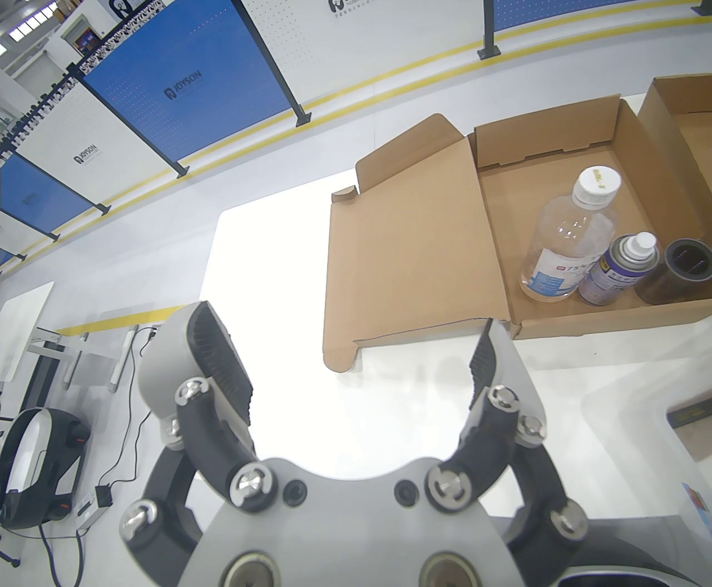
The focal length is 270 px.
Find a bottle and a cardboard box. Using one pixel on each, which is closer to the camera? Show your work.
Bottle: pixel (566, 244), depth: about 23.6 cm
Cardboard box: pixel (545, 150), depth: about 40.0 cm
Depths: 23.6 < 40.0
Closer to the camera: bottle
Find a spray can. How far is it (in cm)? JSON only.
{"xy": [613, 268], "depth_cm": 25.3}
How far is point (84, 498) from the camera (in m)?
1.32
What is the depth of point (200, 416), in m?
0.08
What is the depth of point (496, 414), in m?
0.08
